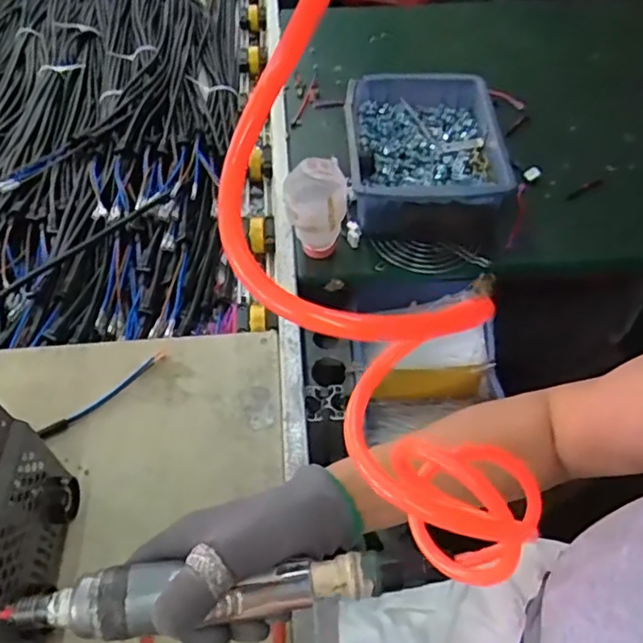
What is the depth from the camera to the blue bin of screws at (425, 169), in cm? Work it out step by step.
Edges: (430, 74), (430, 241)
Physical size across the view ≈ 21.3 cm
Size in pixels = 241 - 74 = 167 px
Focal length ≈ 610 px
Depth = focal length · physical size / size in pixels = 610 · 21.3 / 167 = 77.8 cm
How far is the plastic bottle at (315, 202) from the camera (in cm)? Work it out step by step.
Edges: (316, 156), (316, 259)
Physical size across the view ≈ 11.6 cm
Size in pixels = 259 - 156 = 103 px
Depth = focal length · physical size / size in pixels = 610 · 11.6 / 103 = 68.7 cm
